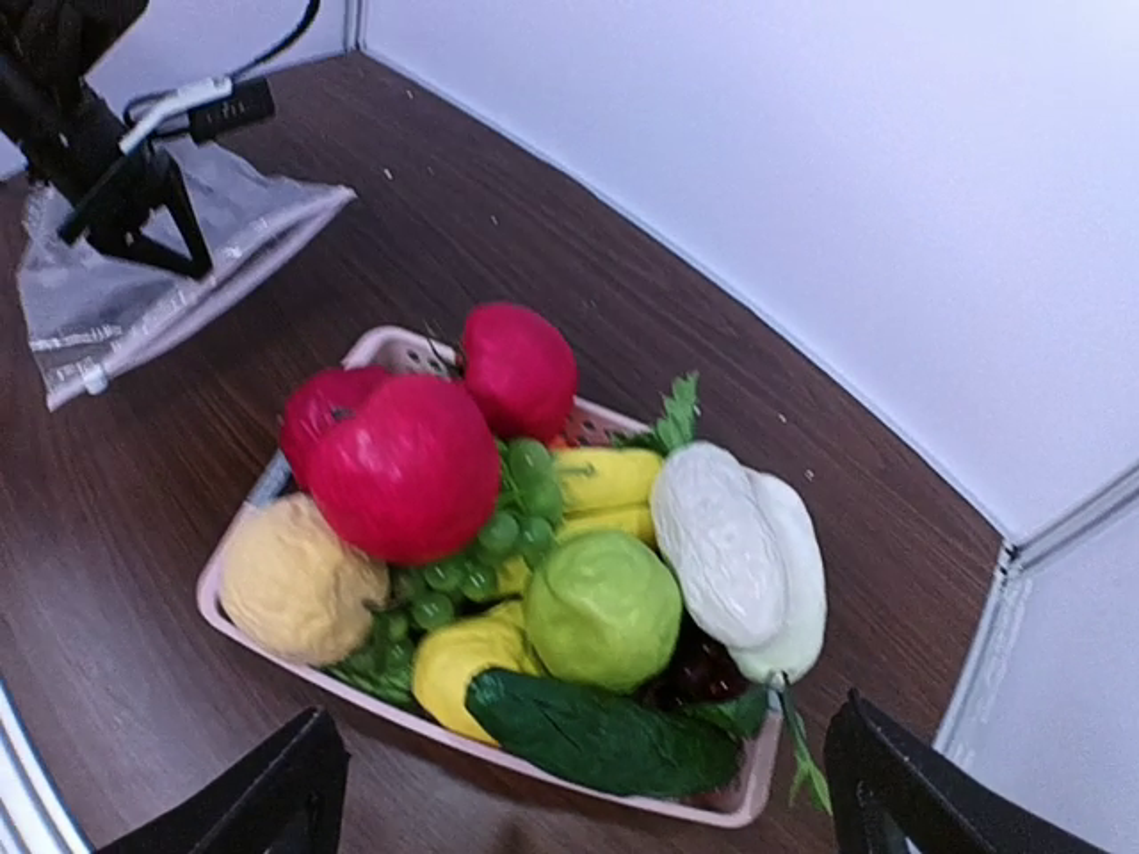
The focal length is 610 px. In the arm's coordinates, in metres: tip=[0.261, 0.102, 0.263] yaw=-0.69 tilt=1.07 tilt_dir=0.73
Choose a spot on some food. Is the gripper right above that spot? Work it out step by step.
Food: at (303, 591)
Going straight down, the gripper lands at: (472, 788)
Error right in the image ≈ -0.079 m
Error up in the image ≈ 0.063 m
Image right, in the arm's axes = (cos(yaw), sin(yaw)) = (cos(-0.69), sin(-0.69)) = (0.771, -0.637)
Image up, in the arm's axes = (-sin(yaw), cos(yaw)) = (0.637, 0.771)
Move = error right × image right + error up × image up = -0.079 × (0.771, -0.637) + 0.063 × (0.637, 0.771) = (-0.021, 0.099) m
Target = tip + move = (0.261, 0.102) + (-0.021, 0.099) = (0.240, 0.201) m
Distance to move = √((-0.021)² + 0.099²) = 0.101 m
Lined up (within 0.02 m)? 0.101 ≥ 0.02, so no
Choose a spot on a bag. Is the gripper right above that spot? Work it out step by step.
Bag: at (104, 315)
Going straight down, the gripper lands at: (472, 788)
Error right in the image ≈ -0.289 m
Error up in the image ≈ 0.242 m
Image right, in the arm's axes = (cos(yaw), sin(yaw)) = (cos(-0.69), sin(-0.69)) = (0.771, -0.637)
Image up, in the arm's axes = (-sin(yaw), cos(yaw)) = (0.637, 0.771)
Move = error right × image right + error up × image up = -0.289 × (0.771, -0.637) + 0.242 × (0.637, 0.771) = (-0.069, 0.371) m
Target = tip + move = (0.261, 0.102) + (-0.069, 0.371) = (0.192, 0.473) m
Distance to move = √((-0.069)² + 0.371²) = 0.377 m
Lined up (within 0.02 m)? 0.377 ≥ 0.02, so no
